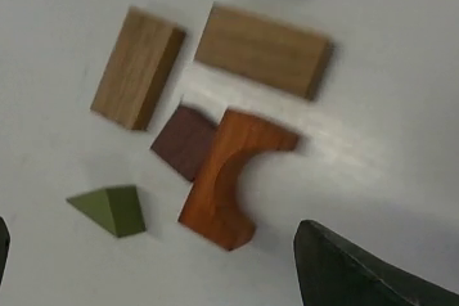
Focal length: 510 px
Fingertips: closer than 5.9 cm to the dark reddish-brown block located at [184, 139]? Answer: No.
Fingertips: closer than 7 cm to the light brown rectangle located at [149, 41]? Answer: No.
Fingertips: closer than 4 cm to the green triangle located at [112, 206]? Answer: No.
